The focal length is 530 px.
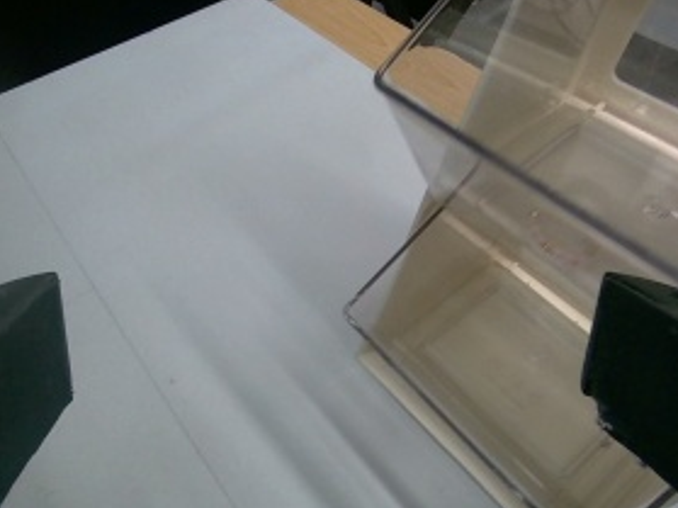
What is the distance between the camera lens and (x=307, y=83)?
18.59 inches

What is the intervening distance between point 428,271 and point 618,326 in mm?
201

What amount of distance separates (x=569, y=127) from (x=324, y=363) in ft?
0.571

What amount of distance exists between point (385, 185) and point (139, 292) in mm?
193

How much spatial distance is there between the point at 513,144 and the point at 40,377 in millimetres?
205

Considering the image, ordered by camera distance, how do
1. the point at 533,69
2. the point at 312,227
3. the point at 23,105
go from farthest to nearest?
the point at 23,105 > the point at 312,227 > the point at 533,69

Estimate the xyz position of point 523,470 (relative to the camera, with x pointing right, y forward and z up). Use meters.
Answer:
(0.092, 0.276, -0.109)

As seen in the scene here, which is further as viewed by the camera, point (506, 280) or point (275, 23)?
point (275, 23)

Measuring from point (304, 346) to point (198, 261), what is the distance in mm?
96

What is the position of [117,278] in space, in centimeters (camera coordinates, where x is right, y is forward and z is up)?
(-14.7, 33.5, -1.6)

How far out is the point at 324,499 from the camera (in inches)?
10.34

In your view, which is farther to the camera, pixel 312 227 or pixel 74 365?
pixel 312 227

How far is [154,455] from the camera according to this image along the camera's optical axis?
10.55 inches

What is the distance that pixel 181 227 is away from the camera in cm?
36.5

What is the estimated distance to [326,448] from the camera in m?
0.278

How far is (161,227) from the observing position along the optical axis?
1.195 ft

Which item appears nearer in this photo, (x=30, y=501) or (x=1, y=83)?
(x=30, y=501)

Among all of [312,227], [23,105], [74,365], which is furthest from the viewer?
[23,105]

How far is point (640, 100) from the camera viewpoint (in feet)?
0.807

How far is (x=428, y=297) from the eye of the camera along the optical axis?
322 mm

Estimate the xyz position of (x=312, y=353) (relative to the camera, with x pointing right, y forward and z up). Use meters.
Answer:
(-0.017, 0.312, -0.059)

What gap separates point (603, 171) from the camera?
23.4 cm

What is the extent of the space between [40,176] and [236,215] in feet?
0.537
